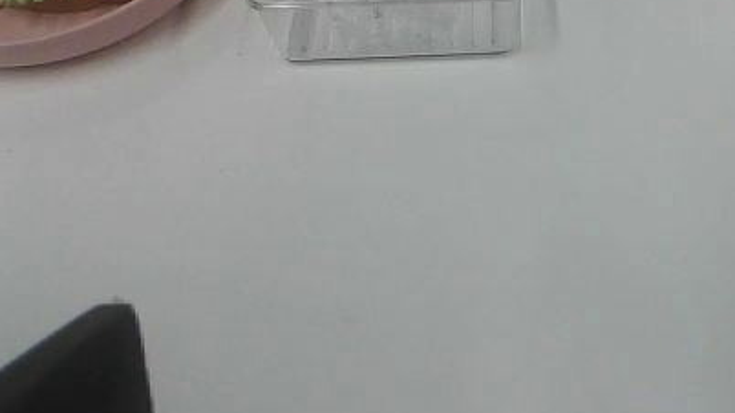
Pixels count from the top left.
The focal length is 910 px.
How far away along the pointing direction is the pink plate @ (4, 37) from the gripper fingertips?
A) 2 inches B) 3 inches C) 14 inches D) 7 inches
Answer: C
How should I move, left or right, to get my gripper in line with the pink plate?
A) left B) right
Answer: A
